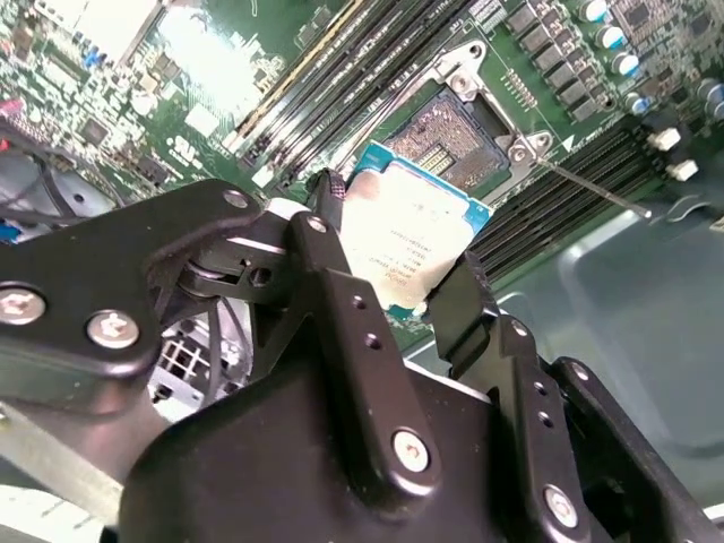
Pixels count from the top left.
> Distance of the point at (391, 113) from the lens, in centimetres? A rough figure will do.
22 cm
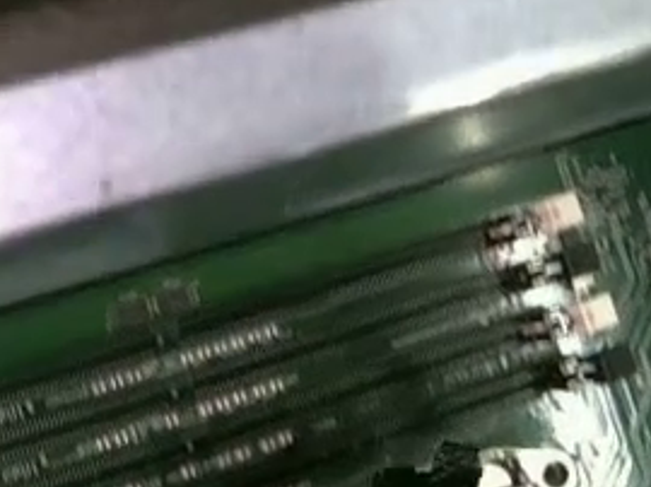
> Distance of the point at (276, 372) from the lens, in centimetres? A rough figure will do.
19 cm
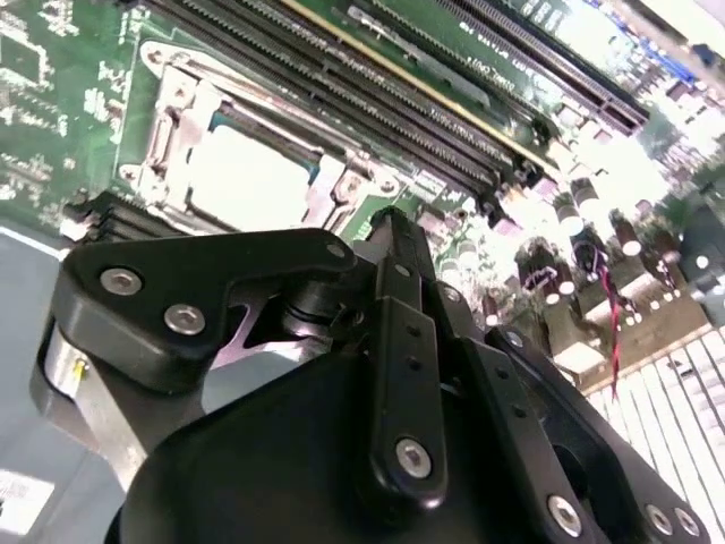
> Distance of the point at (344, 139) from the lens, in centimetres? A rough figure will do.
17 cm
